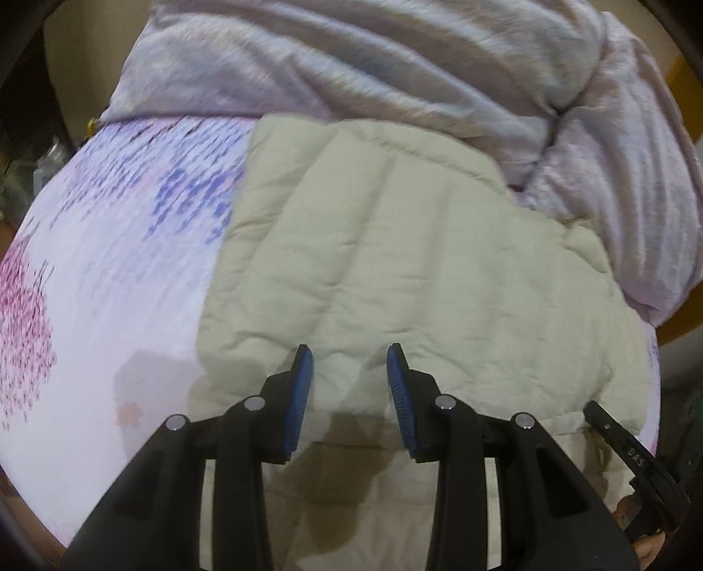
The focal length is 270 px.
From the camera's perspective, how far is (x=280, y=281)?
14.4 cm

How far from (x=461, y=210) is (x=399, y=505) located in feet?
0.70

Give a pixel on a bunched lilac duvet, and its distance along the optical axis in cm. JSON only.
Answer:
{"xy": [351, 66], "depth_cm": 20.4}

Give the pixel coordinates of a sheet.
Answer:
[110,263]

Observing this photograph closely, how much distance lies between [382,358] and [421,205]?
0.12m

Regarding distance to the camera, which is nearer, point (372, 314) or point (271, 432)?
point (271, 432)

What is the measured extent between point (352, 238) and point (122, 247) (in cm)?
18.1

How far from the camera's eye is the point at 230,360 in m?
0.13

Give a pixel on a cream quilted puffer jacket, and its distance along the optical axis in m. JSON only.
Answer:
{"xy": [395, 263], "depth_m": 0.166}

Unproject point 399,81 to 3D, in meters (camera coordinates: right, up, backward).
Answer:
(0.049, 0.205, -0.209)

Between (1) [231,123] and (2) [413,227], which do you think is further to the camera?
(1) [231,123]

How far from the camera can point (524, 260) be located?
200 millimetres

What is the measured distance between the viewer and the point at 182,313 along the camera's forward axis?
5.90 inches

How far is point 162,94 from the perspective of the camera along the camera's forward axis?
0.20 metres

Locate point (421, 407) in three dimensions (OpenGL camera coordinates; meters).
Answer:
(0.023, -0.039, -0.079)

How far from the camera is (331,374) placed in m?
0.13

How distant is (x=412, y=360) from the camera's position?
0.14m

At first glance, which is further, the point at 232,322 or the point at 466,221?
the point at 466,221

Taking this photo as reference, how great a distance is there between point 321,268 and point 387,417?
0.09 metres

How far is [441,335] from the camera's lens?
0.495ft
